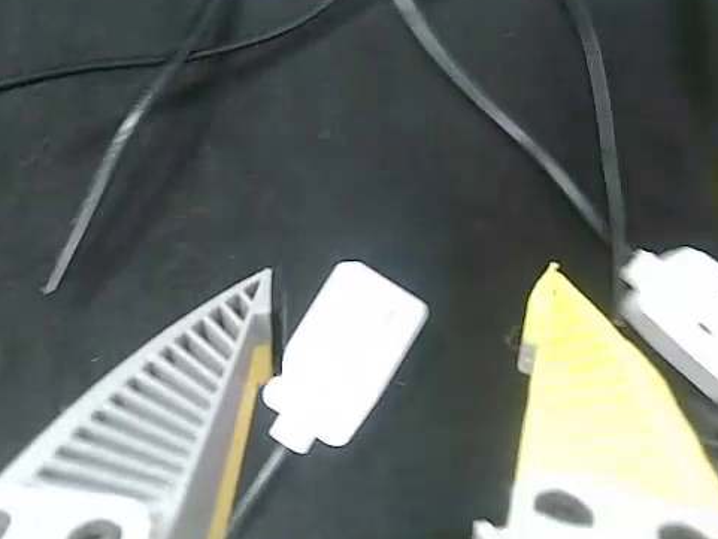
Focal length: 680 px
Hey, how wide's the white plug? No need to be exact. Don't use digits.
thirty-two millimetres
What is the length of the white plug at its widest or tallest, whichever is longer? No need to be exact. Don't use digits.
fifty-nine millimetres
What depth does the camera see the white plug at? No need to be exact. Don't use digits.
two hundred two millimetres
